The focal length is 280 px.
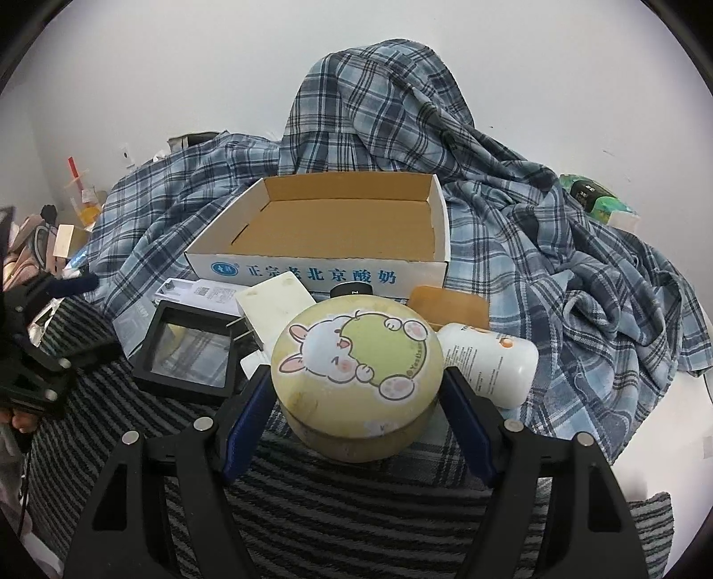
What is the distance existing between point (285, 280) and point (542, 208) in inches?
9.93

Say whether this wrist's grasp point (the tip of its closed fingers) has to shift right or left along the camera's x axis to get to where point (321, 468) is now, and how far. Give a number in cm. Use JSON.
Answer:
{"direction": "left", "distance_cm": 1.8}

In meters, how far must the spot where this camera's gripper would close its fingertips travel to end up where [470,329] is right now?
0.07

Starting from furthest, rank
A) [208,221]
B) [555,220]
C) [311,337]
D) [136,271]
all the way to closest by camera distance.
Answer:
[208,221] > [136,271] > [555,220] > [311,337]

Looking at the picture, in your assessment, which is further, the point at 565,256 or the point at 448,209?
the point at 448,209

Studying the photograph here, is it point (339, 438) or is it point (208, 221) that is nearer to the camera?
point (339, 438)

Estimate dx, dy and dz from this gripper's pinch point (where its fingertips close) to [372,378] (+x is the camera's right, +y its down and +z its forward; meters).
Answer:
(0.005, -0.008, -0.037)

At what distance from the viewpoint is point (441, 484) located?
0.11 metres

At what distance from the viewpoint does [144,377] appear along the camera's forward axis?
0.12 metres

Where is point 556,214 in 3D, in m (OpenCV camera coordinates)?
(0.207, -0.086, 0.216)

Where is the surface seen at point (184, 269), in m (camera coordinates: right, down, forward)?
(-0.203, -0.033, 0.280)

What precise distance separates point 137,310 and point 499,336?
0.28m

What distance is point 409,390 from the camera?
9.0 cm

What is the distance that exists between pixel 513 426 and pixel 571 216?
291 millimetres

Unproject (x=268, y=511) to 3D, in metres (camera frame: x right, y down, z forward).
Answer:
(-0.041, 0.100, 0.094)

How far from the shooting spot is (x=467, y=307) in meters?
0.18

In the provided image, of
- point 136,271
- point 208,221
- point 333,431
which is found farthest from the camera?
point 208,221

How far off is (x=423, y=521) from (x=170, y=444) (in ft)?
0.35

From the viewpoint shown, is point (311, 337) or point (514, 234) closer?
point (311, 337)

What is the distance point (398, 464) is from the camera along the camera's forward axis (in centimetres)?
12.7

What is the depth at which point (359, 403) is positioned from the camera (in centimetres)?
8.6

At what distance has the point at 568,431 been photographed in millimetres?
115

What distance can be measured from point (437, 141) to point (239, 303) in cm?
32.0

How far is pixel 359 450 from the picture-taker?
8.7 centimetres

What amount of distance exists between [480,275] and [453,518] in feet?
0.65

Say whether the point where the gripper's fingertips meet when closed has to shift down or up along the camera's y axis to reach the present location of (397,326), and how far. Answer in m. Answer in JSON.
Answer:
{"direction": "up", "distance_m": 0.025}

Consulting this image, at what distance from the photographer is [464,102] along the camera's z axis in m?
0.30
